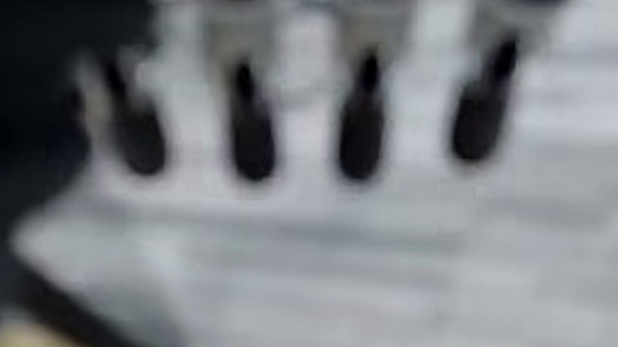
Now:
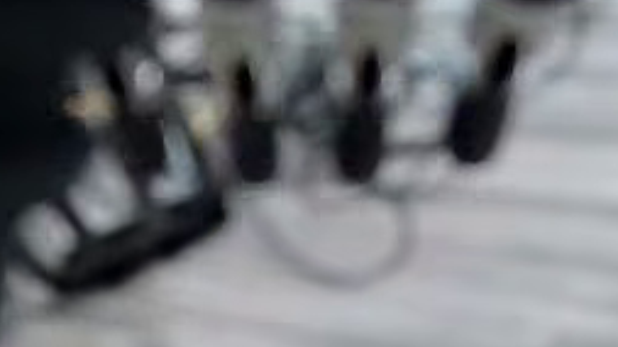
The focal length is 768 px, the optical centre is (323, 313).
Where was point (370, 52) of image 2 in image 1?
on the gripper
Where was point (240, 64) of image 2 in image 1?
on the gripper
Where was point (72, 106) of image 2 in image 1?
on the gripper
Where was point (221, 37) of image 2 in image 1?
on the gripper
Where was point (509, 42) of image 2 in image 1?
on the gripper
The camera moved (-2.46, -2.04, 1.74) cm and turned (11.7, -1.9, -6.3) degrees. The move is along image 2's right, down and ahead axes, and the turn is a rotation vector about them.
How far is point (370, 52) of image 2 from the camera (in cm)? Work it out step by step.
Same point in image 1: it moves with the camera, so can't triangulate
Depth by eye ≈ 15.8 cm
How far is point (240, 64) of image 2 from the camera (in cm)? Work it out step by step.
Same point in image 1: it moves with the camera, so can't triangulate
Depth by eye ≈ 15.8 cm
